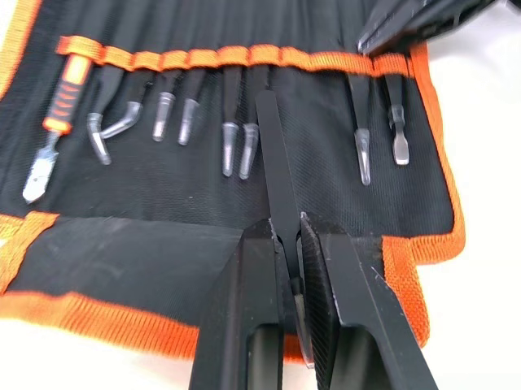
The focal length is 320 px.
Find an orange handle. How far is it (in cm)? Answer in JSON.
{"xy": [67, 93], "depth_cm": 15.6}
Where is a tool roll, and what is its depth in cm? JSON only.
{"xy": [115, 257], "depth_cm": 12.4}
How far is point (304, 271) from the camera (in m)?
0.086
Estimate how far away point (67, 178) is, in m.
0.144
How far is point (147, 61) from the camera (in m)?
0.168
